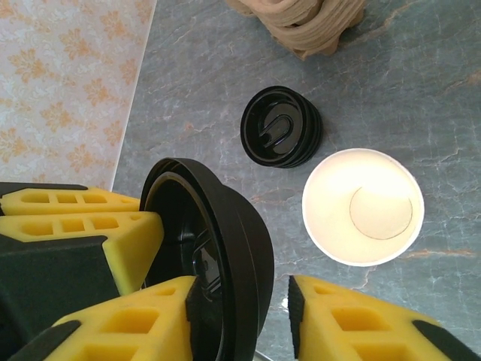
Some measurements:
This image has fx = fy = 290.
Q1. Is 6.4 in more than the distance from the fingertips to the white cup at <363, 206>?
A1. No

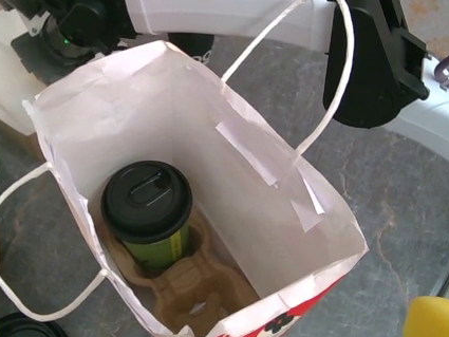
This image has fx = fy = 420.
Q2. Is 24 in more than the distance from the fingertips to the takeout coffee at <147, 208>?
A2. Yes

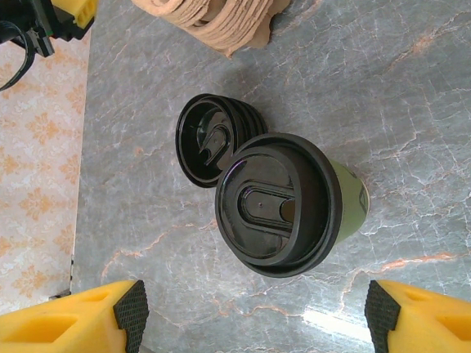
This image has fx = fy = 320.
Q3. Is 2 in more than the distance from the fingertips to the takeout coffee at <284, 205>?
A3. No

